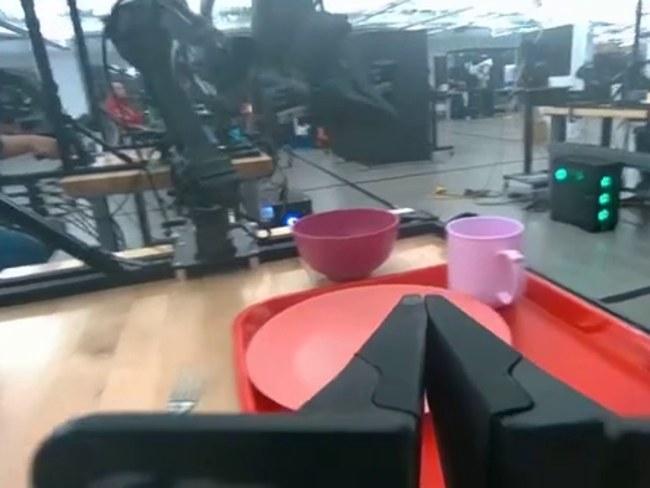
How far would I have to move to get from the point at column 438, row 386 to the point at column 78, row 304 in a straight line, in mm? 701 mm
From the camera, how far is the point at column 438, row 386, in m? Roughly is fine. 0.09 m
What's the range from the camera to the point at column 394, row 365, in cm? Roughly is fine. 7 cm
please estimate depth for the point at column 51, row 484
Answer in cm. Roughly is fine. 4 cm
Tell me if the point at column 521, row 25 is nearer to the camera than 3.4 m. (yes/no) No
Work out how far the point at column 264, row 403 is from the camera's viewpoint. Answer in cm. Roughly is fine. 40 cm
